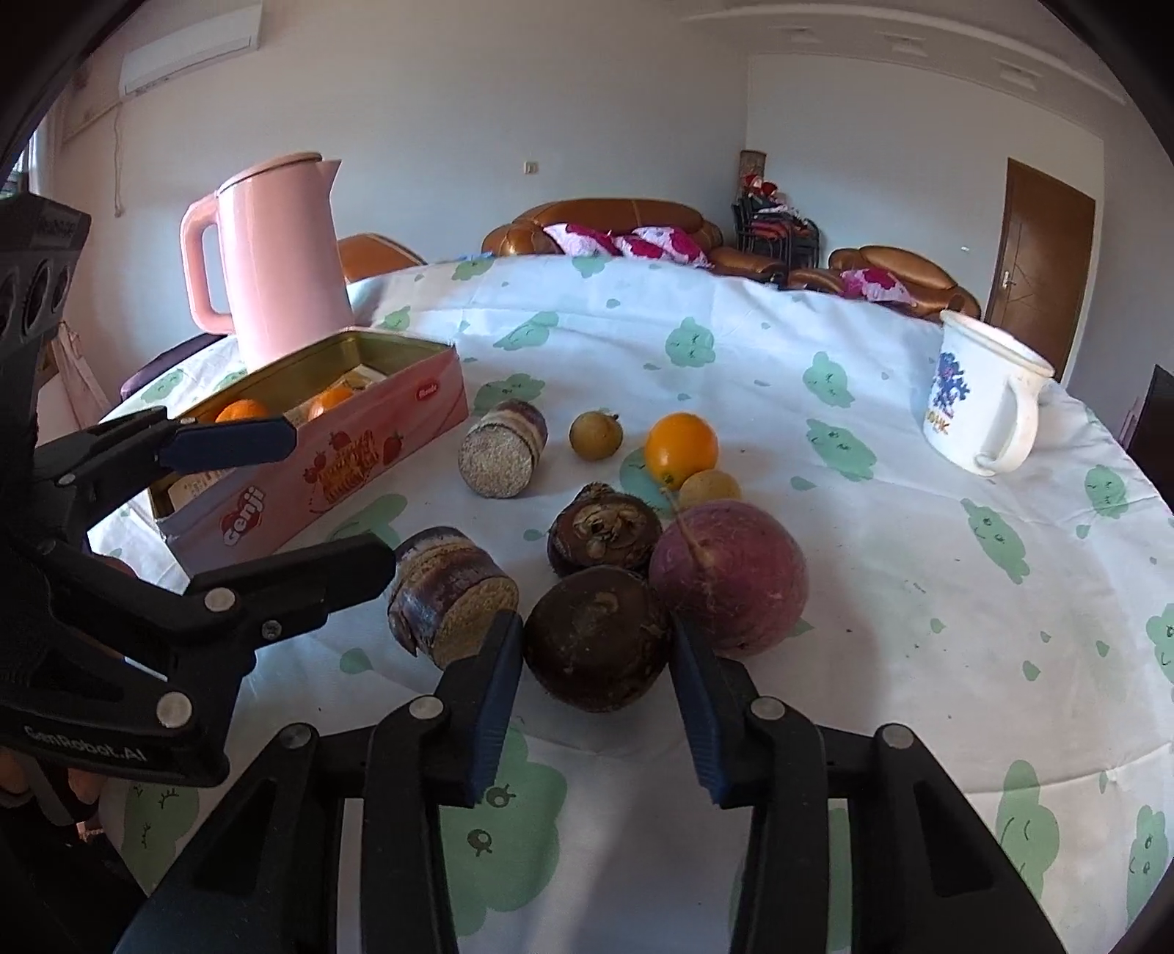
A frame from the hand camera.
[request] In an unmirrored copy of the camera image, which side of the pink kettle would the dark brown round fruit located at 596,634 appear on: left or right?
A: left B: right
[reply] B: right
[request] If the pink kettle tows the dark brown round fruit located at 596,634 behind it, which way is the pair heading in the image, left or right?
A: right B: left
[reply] B: left
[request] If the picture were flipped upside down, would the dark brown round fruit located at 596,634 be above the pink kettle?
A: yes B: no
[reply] A: yes
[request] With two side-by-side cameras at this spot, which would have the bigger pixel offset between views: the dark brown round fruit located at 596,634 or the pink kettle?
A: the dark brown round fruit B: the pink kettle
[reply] A: the dark brown round fruit
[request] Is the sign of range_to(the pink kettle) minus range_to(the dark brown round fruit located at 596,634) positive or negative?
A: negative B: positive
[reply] B: positive
